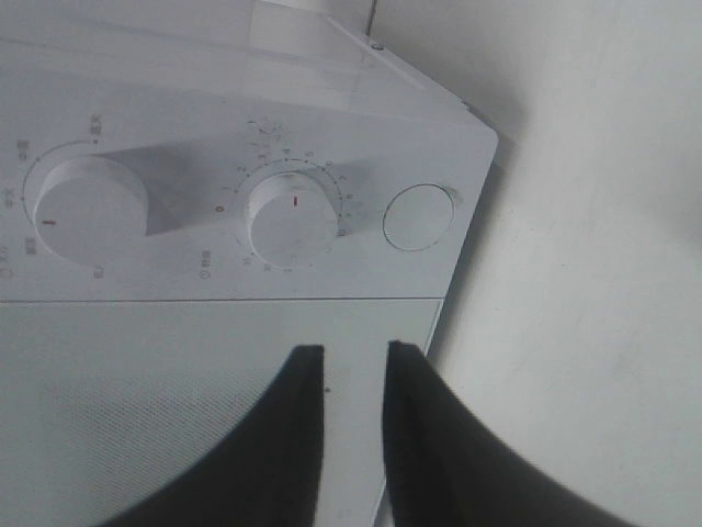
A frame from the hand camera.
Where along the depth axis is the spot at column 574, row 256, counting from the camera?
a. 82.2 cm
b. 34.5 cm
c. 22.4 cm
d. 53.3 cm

c

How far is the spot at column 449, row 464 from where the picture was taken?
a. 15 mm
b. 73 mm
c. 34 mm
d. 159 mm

b

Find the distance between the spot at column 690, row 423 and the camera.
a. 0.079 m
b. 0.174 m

b

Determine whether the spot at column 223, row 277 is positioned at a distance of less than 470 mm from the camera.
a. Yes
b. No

a

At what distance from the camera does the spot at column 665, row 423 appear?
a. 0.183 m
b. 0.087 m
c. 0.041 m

a

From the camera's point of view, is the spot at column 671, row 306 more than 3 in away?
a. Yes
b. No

a

